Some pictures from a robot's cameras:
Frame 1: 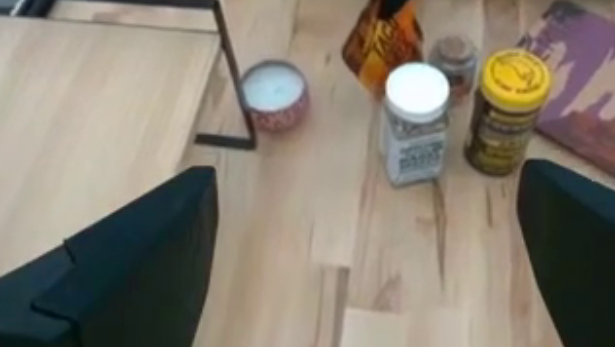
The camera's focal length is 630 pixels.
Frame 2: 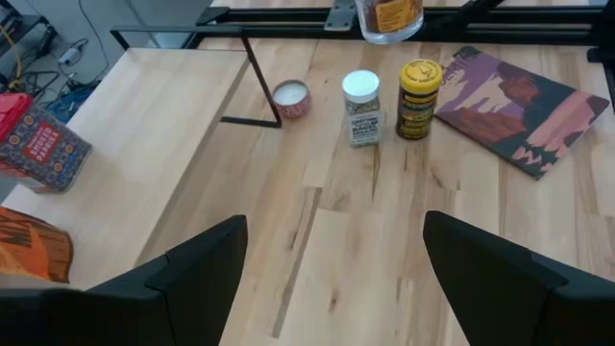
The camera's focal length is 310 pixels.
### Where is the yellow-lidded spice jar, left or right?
right

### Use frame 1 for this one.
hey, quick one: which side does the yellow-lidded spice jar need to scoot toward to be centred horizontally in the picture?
left

